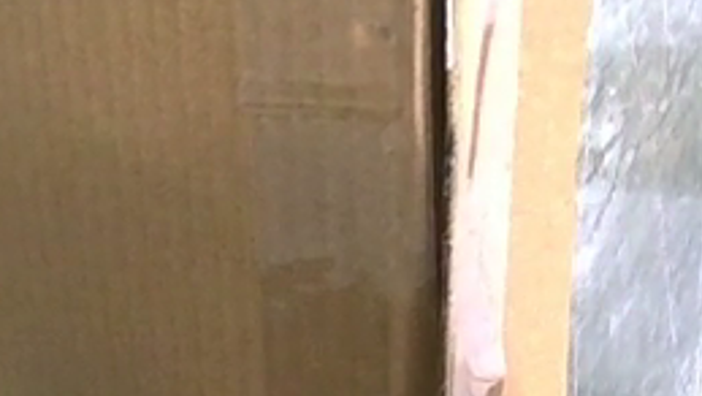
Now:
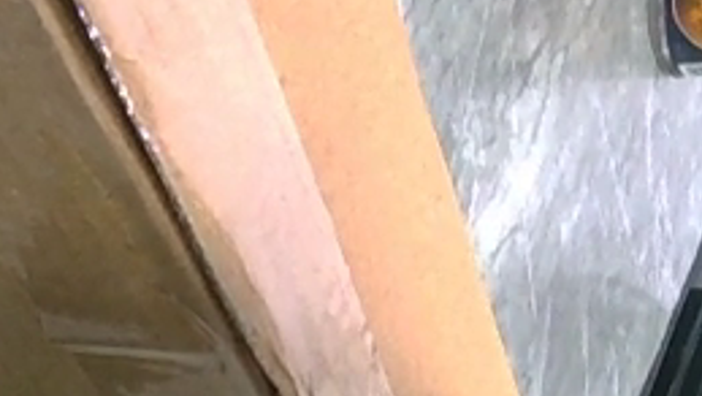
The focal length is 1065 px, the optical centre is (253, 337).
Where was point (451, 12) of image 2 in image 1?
hidden
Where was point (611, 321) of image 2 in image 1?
out of view
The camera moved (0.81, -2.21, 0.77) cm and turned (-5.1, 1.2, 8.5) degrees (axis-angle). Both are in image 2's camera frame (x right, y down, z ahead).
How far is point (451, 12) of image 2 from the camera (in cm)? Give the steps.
Same point in image 1: hidden, so can't triangulate
Depth: about 32.2 cm
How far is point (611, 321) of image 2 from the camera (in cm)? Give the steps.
Same point in image 1: out of view, so can't triangulate
Depth: about 46.5 cm
